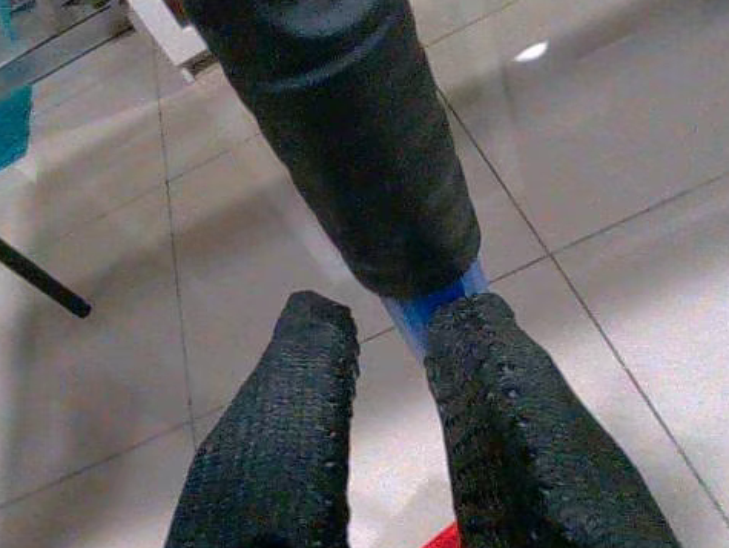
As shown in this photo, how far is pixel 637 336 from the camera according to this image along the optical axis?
0.705m

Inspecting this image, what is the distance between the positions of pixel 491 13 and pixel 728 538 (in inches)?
34.40

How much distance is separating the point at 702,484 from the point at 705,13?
675 millimetres

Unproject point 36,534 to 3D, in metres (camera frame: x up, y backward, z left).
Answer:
(-0.370, -0.870, 0.466)

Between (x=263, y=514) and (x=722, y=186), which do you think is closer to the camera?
(x=263, y=514)

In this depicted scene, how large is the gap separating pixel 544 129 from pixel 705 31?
0.265m

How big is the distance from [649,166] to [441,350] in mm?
831

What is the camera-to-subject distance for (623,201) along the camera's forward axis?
800 mm

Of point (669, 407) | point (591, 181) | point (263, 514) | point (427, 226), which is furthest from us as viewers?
point (591, 181)

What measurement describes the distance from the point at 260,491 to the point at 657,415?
2.251 ft

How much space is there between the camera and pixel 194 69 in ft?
4.512

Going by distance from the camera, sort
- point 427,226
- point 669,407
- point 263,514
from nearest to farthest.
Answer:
1. point 263,514
2. point 427,226
3. point 669,407

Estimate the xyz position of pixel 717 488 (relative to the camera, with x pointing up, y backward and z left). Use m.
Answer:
(-0.206, -0.600, -0.339)

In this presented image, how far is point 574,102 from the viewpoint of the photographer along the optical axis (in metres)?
0.907

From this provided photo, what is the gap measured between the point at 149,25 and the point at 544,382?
1416 mm

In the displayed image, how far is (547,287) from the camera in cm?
77.8

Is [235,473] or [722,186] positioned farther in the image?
[722,186]

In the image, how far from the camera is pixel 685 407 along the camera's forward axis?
0.649 m

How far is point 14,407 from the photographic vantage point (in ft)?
3.362

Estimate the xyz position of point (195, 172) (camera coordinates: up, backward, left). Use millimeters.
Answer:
(193, -1172, 323)

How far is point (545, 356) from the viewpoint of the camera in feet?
0.254

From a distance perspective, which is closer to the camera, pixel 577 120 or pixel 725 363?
pixel 725 363

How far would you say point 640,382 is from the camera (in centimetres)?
67.9
